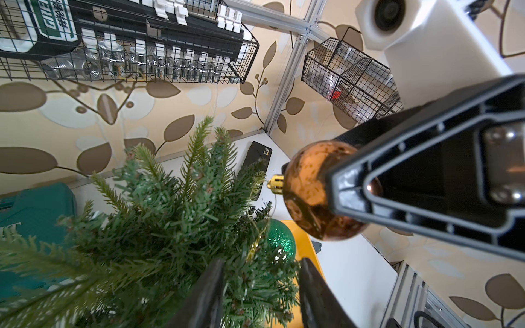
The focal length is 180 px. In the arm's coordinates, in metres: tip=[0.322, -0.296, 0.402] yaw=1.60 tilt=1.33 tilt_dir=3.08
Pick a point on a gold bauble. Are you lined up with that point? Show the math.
Gold bauble: pixel (327, 226)
Where the gripper would land if lowered vertically: (242, 291)
Gap right in the picture ≈ 0.022 m
Gap up in the picture ≈ 0.009 m
Picture right, in the arm's axes = (cos(yaw), sin(yaw)) = (cos(1.60), sin(1.60)) = (-0.029, 1.000)
Picture up, in the arm's axes = (-sin(yaw), cos(yaw)) = (-1.000, -0.029)
Move = gap right × picture right + gap up × picture up = 0.022 × (-0.029, 1.000) + 0.009 × (-1.000, -0.029) = (-0.010, 0.022) m
New position = tip + move = (0.322, -0.296) + (-0.010, 0.022) = (0.312, -0.274) m
Distance to move = √((-0.010)² + 0.022²) = 0.024 m
Lined up (within 0.02 m)? 0.024 ≥ 0.02, so no
